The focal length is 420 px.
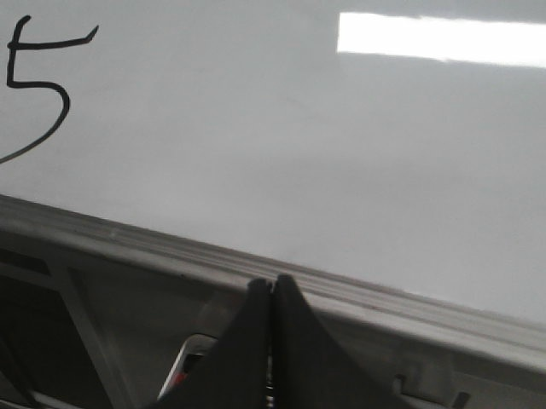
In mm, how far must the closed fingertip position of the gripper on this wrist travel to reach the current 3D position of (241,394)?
53

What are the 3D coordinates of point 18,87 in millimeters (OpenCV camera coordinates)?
(-152, -64, 249)

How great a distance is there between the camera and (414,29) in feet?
0.669

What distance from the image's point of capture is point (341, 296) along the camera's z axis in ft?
0.654

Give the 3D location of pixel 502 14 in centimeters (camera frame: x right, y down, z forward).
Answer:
(10.6, -8.5, 19.7)

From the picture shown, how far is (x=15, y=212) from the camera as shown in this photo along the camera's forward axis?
234mm

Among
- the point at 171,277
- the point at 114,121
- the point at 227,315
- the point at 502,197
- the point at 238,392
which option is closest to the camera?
the point at 238,392

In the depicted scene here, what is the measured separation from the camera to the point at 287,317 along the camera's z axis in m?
0.090

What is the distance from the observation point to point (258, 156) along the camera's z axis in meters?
0.211

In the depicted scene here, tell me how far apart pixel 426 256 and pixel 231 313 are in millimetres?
147

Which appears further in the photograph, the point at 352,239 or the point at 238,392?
the point at 352,239

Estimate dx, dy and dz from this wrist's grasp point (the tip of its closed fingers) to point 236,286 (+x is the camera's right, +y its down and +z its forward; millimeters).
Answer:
(-20, 13, 87)

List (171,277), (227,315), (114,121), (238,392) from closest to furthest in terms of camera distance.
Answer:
(238,392) → (171,277) → (114,121) → (227,315)

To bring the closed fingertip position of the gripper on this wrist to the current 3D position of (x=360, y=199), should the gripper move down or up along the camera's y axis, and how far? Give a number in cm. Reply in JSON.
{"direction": "up", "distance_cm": 3.0}

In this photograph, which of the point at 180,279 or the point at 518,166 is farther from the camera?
the point at 180,279

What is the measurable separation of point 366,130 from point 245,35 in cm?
8.2

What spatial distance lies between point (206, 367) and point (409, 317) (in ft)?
0.481

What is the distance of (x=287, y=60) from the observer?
0.213m

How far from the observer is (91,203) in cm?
22.9

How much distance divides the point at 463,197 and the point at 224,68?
0.440 ft

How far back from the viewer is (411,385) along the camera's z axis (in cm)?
28.6

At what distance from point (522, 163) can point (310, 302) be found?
0.378 feet

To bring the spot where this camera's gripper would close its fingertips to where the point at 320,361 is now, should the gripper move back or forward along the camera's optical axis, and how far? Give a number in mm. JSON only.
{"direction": "back", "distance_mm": 43}

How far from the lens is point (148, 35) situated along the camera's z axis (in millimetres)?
233

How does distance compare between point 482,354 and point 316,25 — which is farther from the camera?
point 316,25

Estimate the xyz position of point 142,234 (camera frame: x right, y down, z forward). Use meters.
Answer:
(-0.070, 0.020, 0.217)

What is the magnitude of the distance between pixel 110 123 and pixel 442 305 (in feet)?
0.636
